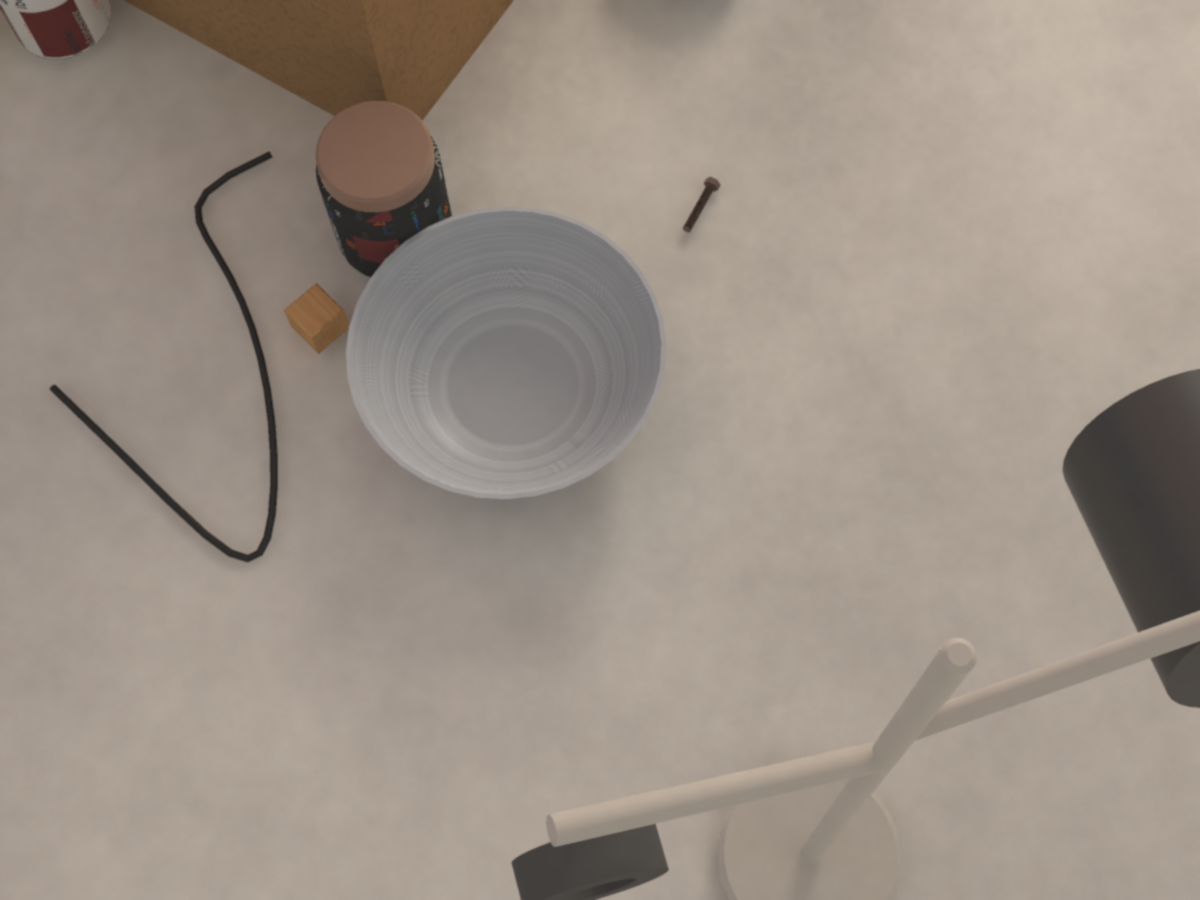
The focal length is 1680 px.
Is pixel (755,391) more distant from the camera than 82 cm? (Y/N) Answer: Y
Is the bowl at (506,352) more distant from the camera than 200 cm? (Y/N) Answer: N
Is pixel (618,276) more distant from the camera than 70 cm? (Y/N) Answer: Y
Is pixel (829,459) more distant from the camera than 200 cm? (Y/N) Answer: N
